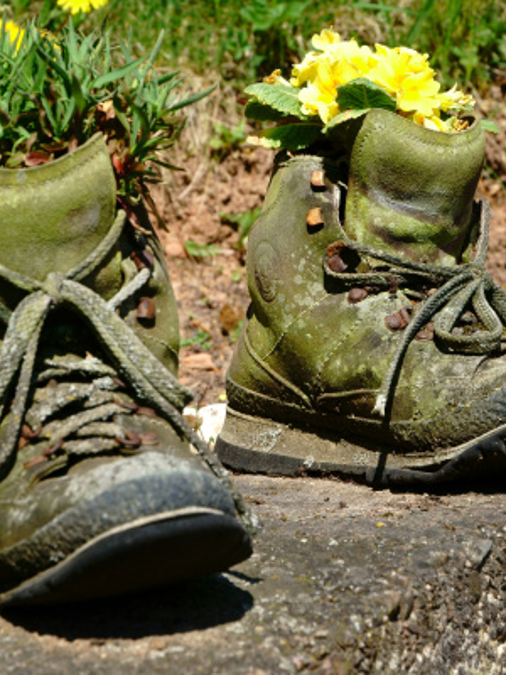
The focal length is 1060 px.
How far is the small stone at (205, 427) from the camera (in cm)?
338.9
